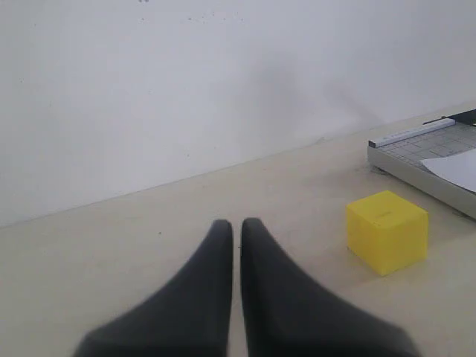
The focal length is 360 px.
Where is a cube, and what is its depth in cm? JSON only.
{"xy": [387, 232], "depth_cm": 37.3}
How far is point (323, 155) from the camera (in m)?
0.68
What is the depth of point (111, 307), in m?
0.41
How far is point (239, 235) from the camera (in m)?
0.10
